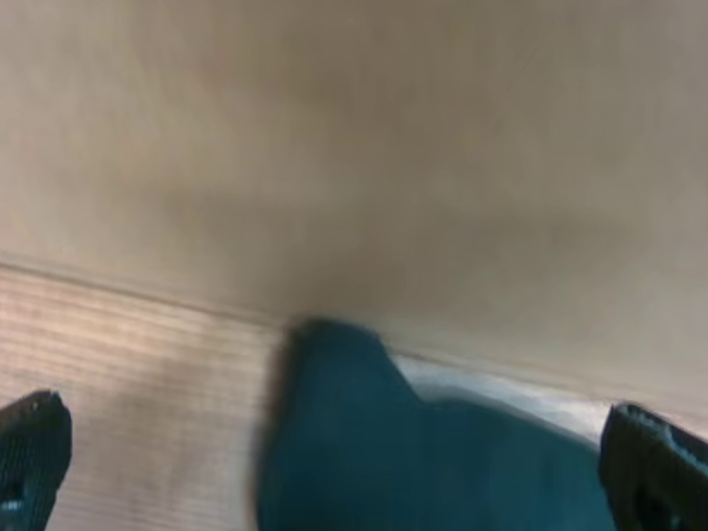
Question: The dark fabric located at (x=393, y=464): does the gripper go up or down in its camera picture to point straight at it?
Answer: Direction: down.

